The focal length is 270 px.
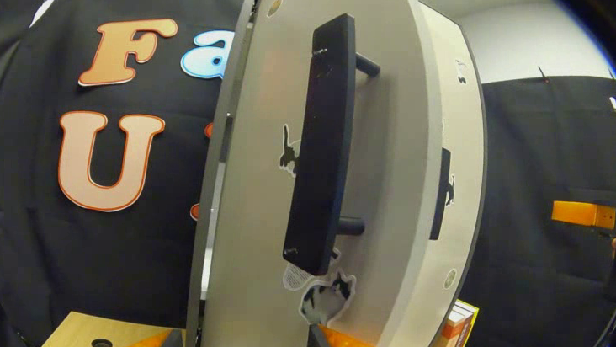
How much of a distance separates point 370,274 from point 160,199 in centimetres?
65.0

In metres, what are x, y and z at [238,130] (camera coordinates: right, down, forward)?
(-0.083, -0.062, 0.320)

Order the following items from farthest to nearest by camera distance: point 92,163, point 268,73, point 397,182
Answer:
1. point 92,163
2. point 268,73
3. point 397,182

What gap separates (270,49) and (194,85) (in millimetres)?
493

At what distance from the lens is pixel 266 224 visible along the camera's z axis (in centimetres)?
22.8

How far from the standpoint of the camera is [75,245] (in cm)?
51.6

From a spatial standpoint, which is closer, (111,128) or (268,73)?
(268,73)

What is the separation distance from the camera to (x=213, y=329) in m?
0.281

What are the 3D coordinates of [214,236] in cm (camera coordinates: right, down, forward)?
(-12.1, 9.2, 32.4)

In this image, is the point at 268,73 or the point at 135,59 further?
the point at 135,59

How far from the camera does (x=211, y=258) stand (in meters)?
0.323

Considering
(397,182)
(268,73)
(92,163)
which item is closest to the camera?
(397,182)

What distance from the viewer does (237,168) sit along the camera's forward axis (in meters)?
0.299

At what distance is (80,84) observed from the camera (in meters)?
0.542

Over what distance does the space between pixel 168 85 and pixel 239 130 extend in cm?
50.3

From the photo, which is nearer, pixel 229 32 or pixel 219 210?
pixel 219 210

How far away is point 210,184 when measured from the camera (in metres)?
0.318

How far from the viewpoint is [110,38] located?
23.26 inches

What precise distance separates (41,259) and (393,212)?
3.060ft

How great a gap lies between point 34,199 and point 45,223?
9.4 centimetres

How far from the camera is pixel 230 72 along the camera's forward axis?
1.087ft

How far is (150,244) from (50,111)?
1.857 feet

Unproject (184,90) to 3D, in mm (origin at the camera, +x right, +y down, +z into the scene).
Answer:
(-327, -277, 668)
